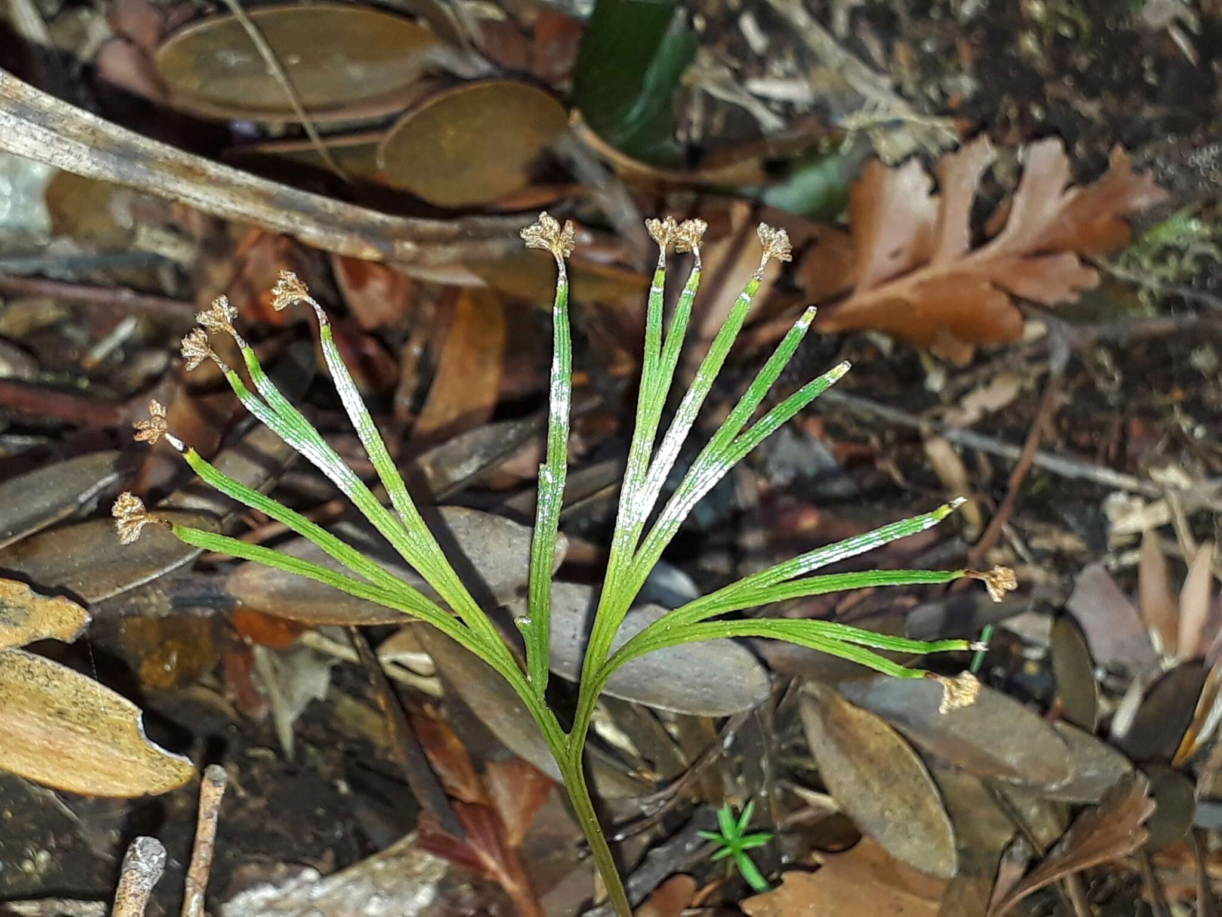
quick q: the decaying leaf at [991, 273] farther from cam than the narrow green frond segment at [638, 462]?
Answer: yes
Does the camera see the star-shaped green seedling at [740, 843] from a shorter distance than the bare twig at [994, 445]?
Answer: yes
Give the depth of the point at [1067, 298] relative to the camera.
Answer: Depth: 9.3 inches.
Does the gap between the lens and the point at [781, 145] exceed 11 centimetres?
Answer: yes
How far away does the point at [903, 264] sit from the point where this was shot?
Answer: I'd estimate 9.3 inches.
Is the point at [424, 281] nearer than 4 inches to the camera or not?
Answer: no
